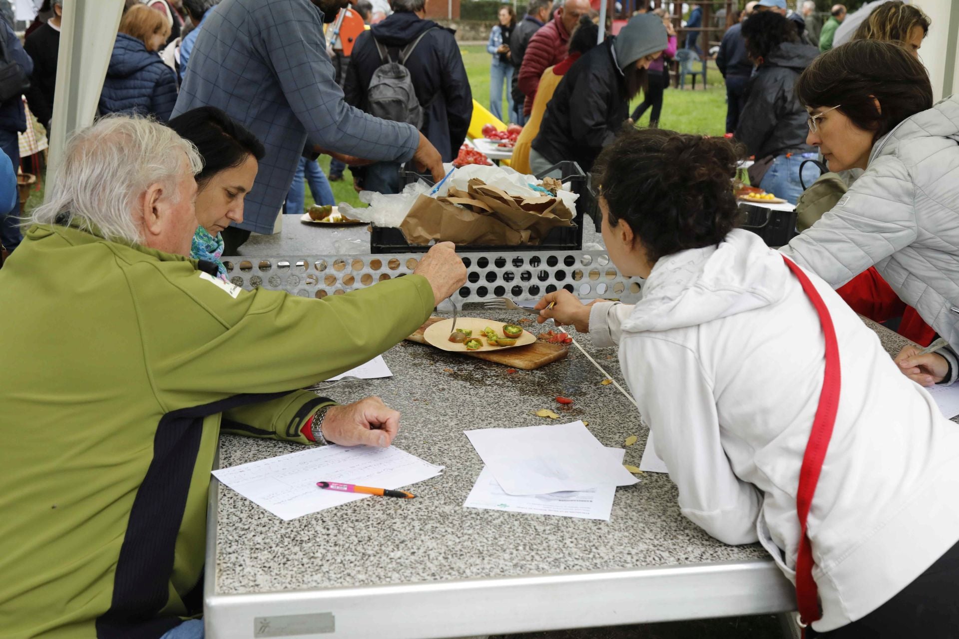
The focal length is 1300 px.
**Question:** Please tell me the depth of the paper plate at (477, 329) as seen from the camera. [feet] No need to be exact. Return JSON.
**Answer:** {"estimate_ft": 9}

**Question:** Please determine how far apart point (791, 301) and the paper plate at (477, 329) are. [feet] No need to be exact. Return JSON.
**Answer:** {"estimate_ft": 3}

**Question:** How much extra depth does the black plastic crate at (546, 243) have over point (791, 301)? [feet] No need to be exact. Return JSON.
**Answer:** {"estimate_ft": 3}

**Question:** The brown paper bag at (456, 225) from point (881, 131), distance? [feet] No need to be exact. Return JSON.
**Answer:** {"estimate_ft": 3}

**Question:** The brown paper bag at (456, 225) is how far from the camera? [feet] No need to be exact. Return JSON.
**Answer:** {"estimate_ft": 9}

**Question:** Camera distance of point (890, 536)? [feet] No need to be exact. Return JSON.
**Answer:** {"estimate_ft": 7}

**Question:** Estimate how far from the lens point (881, 131) is. [feet] No need to be exact. Return JSON.
**Answer:** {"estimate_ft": 9}

**Question:** Compute the depth of point (456, 352) in camera coordinates. [feet] No need to be exact. Return JSON.
**Answer:** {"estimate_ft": 9}

